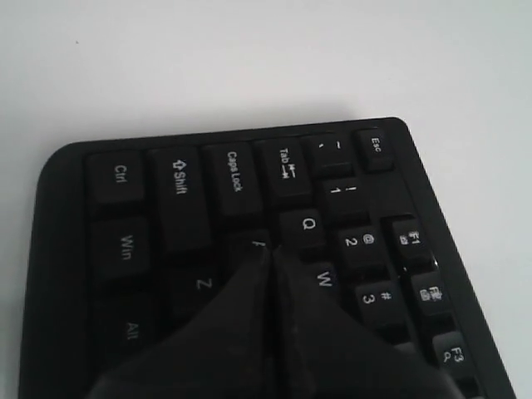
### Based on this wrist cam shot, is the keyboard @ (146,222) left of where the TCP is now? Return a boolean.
True

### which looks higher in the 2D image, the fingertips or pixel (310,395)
In the 2D image, the fingertips appear higher than pixel (310,395).

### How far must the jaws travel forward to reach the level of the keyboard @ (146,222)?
Estimated 1.5 cm.

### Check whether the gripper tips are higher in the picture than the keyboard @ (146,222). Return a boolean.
False.

